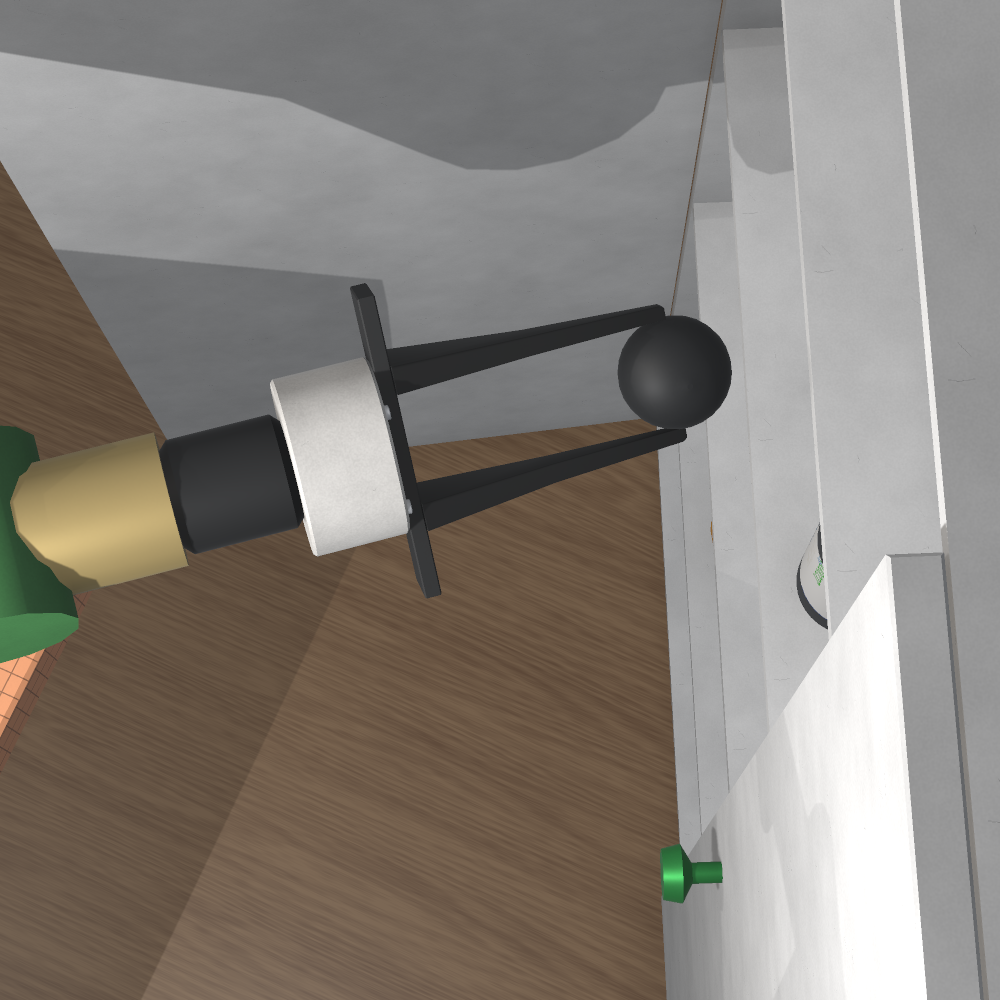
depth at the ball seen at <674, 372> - 0.7 m
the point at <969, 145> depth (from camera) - 0.5 m
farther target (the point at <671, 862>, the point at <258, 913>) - the point at <258, 913>
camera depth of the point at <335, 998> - 1.5 m
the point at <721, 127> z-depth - 1.1 m
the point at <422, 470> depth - 1.6 m
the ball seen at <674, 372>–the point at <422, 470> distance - 0.9 m
